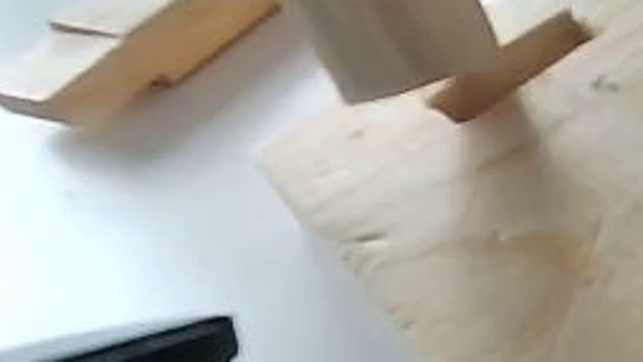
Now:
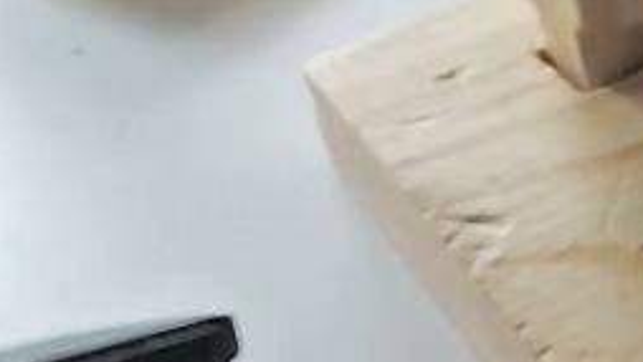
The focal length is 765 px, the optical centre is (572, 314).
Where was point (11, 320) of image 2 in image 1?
out of view
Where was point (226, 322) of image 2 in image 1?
on the gripper
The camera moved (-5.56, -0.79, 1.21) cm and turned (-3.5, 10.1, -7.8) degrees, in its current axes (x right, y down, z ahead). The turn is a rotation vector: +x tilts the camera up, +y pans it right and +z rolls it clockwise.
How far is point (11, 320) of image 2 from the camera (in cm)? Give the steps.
Match in image 1: out of view, so can't triangulate
Estimated depth ≈ 12.4 cm
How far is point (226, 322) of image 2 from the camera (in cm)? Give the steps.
Match in image 1: it moves with the camera, so can't triangulate
Estimated depth ≈ 9.1 cm
